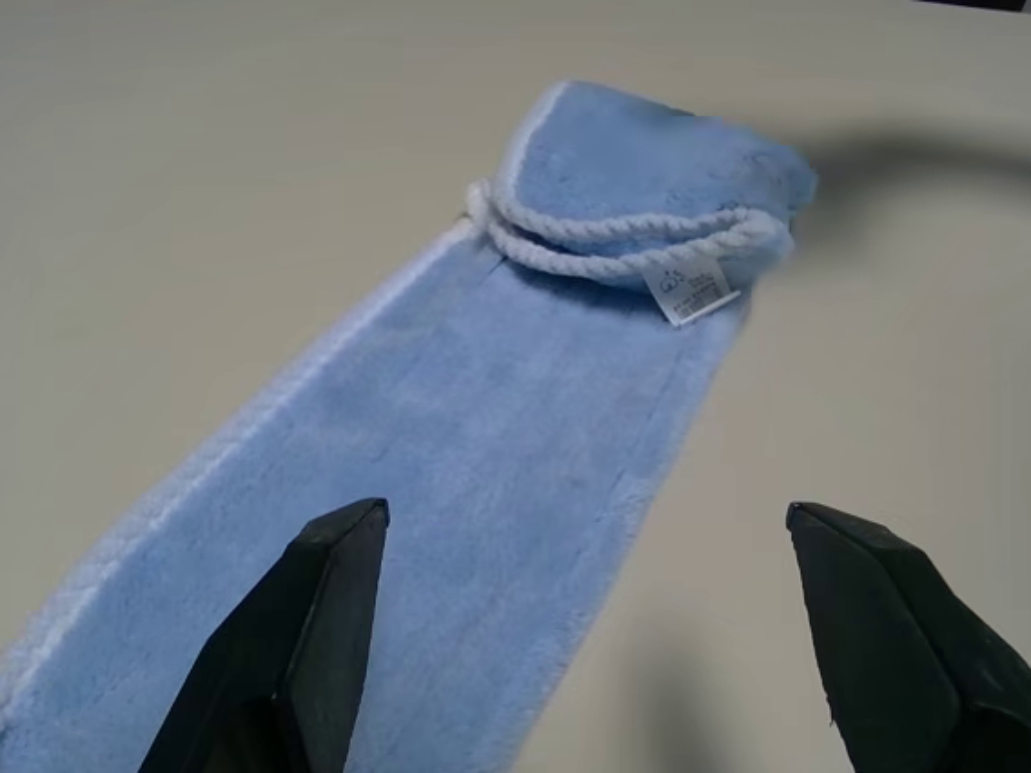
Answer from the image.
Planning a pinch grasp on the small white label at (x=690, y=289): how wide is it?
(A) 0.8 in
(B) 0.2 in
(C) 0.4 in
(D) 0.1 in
(A)
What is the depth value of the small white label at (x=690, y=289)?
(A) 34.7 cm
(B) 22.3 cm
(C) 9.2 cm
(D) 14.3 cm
(B)
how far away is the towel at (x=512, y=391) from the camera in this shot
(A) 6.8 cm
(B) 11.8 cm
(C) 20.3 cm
(C)
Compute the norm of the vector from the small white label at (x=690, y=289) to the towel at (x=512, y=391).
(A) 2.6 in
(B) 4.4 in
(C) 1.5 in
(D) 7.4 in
(A)
